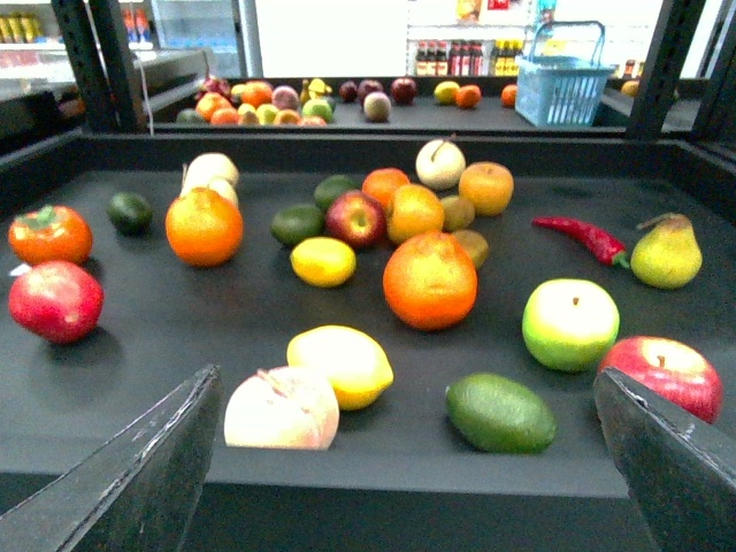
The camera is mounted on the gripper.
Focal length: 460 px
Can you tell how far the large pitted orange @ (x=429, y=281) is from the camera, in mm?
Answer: The camera is 457 mm from the large pitted orange @ (x=429, y=281).
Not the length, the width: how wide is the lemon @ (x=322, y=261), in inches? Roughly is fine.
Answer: Roughly 3 in.
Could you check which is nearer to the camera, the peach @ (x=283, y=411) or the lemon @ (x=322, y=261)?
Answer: The peach, by the look of it.
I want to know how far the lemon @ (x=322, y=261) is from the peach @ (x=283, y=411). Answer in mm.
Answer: 269 mm
